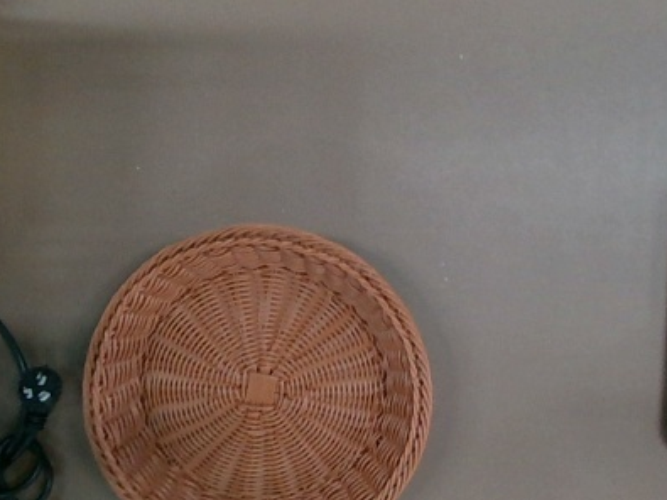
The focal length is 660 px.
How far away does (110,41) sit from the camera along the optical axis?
0.586 meters

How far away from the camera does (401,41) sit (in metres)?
0.587

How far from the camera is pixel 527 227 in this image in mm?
594

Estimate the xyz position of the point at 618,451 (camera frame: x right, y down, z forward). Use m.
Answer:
(0.273, 0.193, 0.604)

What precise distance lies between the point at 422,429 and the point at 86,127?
1.286ft

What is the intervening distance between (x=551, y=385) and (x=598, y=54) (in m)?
0.302

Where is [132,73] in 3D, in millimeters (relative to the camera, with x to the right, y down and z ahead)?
(-174, -152, 588)

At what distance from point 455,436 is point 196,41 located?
42.5 cm

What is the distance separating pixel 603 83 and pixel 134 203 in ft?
1.415

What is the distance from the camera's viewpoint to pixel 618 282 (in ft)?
1.958

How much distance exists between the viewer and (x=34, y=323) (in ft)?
1.950

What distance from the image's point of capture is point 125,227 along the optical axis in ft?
1.941

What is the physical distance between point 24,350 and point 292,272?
0.256 metres

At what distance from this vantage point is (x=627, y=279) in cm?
59.7

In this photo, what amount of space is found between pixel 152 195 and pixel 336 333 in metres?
0.204

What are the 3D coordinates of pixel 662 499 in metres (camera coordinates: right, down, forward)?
(0.320, 0.241, 0.606)

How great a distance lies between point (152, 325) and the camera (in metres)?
0.573

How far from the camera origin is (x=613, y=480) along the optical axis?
1.984ft
